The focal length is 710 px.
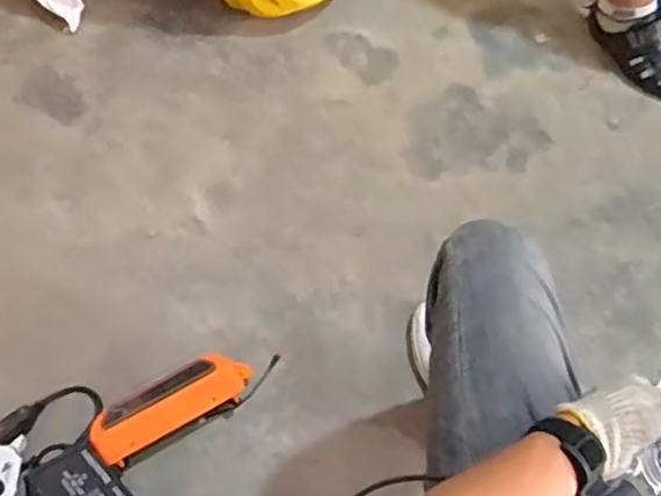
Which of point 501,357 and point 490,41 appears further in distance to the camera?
point 490,41

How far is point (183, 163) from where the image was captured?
126.6 cm

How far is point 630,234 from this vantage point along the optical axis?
4.018 ft

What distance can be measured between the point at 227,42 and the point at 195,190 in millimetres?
344

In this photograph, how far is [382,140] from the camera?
4.333ft

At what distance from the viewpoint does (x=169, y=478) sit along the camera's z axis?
996 millimetres

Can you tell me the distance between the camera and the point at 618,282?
1.167m

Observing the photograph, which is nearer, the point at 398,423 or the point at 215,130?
the point at 398,423

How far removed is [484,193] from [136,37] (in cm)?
74.1

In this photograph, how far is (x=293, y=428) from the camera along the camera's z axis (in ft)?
3.438

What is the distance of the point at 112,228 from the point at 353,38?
64.1 centimetres

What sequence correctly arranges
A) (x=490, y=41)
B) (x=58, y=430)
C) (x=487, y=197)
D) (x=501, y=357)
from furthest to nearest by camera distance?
1. (x=490, y=41)
2. (x=487, y=197)
3. (x=58, y=430)
4. (x=501, y=357)

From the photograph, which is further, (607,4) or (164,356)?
(607,4)

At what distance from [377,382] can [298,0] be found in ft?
2.503

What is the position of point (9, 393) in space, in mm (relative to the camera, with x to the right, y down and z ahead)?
(-490, 223, 1066)

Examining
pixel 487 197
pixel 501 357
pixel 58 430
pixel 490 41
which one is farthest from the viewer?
pixel 490 41

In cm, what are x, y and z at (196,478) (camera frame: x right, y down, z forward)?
(-19.3, 33.1, 100.0)

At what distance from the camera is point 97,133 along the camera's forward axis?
129.4 centimetres

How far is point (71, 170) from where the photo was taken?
4.073ft

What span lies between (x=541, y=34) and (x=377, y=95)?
40.9cm

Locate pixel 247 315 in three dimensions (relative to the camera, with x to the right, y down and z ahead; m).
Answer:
(-0.133, 0.108, 1.122)

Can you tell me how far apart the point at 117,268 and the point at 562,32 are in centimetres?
101.9

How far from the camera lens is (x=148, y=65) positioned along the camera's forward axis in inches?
54.19
